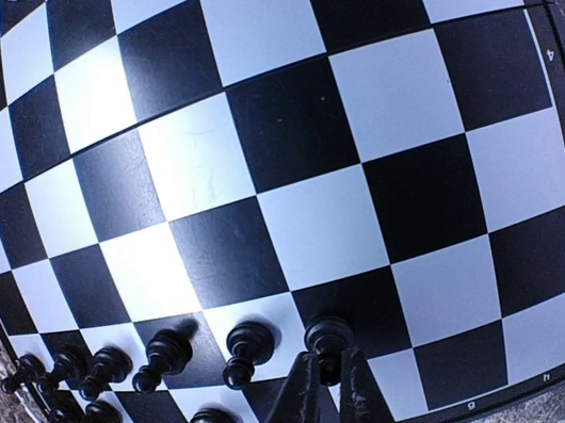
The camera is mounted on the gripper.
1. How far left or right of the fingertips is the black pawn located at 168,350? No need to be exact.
left by 6cm
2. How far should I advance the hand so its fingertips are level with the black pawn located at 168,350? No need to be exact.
1cm
